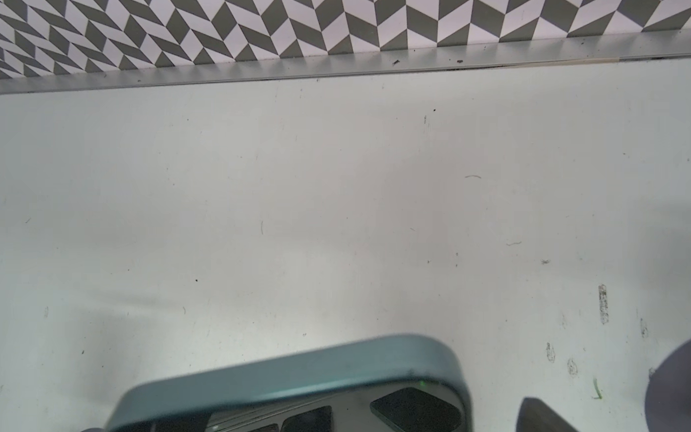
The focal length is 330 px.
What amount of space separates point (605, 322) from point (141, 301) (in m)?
0.33

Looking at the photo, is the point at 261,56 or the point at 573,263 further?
the point at 261,56

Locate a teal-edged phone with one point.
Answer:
[294,377]

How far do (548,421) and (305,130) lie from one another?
25.2 centimetres

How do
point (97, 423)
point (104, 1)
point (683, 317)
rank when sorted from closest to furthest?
point (683, 317), point (97, 423), point (104, 1)

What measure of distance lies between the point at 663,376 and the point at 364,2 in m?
0.29

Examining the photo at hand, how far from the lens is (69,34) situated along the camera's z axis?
32.6 cm

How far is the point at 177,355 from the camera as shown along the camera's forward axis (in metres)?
0.24

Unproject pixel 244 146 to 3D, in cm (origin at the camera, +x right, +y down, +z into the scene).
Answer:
(-8.8, -5.7, 29.6)

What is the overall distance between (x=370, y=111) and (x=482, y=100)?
0.09 metres

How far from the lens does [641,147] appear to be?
228 millimetres

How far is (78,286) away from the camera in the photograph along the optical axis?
280 mm

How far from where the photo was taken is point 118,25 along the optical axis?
0.31 meters

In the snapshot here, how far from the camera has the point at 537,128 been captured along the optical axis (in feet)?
0.81

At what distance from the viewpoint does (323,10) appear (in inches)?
10.58

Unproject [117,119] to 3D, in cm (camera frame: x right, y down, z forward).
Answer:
(-23.4, -9.2, 34.0)

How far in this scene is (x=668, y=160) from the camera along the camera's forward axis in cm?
22.1
